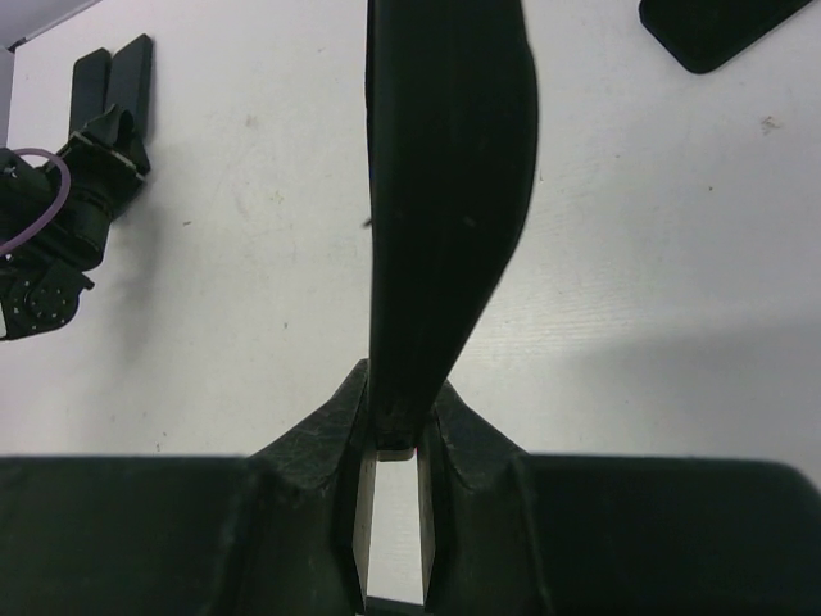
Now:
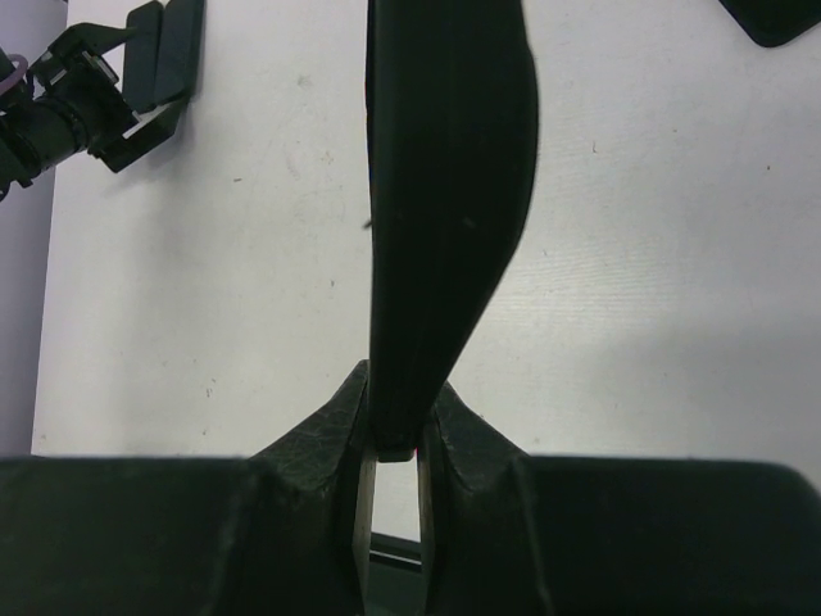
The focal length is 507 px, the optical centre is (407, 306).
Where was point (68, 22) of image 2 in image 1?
[16, 73]
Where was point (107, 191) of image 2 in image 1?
hidden
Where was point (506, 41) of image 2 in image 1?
on the gripper
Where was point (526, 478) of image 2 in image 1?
on the gripper
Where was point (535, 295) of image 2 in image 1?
[491, 327]
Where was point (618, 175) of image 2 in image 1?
[566, 201]
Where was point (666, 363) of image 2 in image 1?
[627, 391]
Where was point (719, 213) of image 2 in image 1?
[667, 235]
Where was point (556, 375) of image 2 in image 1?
[517, 409]
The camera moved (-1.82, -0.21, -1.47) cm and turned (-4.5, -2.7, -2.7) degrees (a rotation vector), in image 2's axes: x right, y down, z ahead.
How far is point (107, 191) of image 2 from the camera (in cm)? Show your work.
Same point in image 1: hidden, so can't triangulate
Depth ~ 68.1 cm
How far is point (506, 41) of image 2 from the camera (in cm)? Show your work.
Same point in image 1: it moves with the camera, so can't triangulate
Depth ~ 4.6 cm
